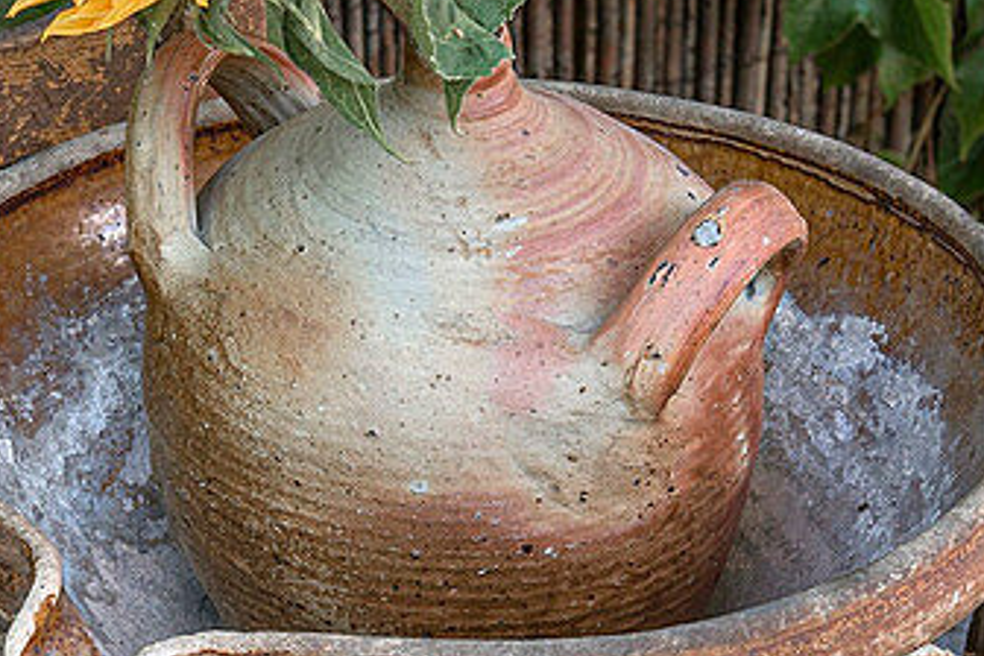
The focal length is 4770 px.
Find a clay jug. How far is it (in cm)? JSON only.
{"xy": [443, 355], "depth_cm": 149.8}
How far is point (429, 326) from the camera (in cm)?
149.9
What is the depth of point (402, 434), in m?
1.501
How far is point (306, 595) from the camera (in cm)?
153.5
